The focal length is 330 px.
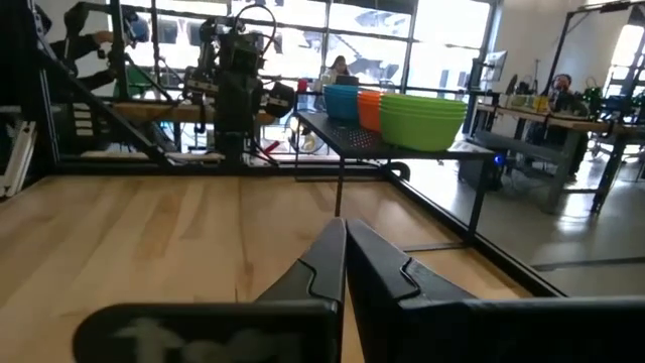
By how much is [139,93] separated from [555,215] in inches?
141.65

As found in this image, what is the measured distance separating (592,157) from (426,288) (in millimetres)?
4219

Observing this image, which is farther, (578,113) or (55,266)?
(578,113)

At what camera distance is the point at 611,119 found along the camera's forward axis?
2.977 metres

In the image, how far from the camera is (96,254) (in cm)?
41.4

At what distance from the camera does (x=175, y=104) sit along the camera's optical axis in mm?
1692

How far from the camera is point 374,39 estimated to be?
4648mm

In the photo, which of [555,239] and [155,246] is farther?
[555,239]

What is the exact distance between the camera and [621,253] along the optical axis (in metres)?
2.406

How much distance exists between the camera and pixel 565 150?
9.788 feet

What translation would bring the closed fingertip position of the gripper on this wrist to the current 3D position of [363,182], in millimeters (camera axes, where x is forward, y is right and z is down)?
(680, 91, -11)

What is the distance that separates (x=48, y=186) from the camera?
0.608m

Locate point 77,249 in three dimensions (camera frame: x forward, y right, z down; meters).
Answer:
(0.421, -0.317, 0.092)

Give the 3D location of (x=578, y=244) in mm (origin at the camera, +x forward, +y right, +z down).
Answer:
(2483, 1977, 504)

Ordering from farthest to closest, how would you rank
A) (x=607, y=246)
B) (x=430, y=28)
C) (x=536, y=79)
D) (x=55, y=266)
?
1. (x=430, y=28)
2. (x=536, y=79)
3. (x=607, y=246)
4. (x=55, y=266)

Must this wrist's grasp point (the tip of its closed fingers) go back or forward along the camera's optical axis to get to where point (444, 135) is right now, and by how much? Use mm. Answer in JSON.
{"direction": "forward", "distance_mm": 319}

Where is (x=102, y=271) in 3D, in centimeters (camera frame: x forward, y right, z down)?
(38.3, -25.8, 11.0)

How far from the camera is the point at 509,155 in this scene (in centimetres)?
367.4

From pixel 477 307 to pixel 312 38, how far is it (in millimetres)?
4931

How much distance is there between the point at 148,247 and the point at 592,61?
4647 millimetres

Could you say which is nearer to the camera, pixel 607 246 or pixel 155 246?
pixel 155 246

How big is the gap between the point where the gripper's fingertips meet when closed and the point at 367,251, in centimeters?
2.7

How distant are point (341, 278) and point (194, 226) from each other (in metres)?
0.488

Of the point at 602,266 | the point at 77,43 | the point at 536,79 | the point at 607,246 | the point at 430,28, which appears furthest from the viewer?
the point at 430,28

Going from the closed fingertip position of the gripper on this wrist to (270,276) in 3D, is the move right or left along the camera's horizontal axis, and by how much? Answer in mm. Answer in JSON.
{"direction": "left", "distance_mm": 73}

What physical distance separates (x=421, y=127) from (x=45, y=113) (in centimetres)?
68.3

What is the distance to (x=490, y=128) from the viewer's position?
398.8cm
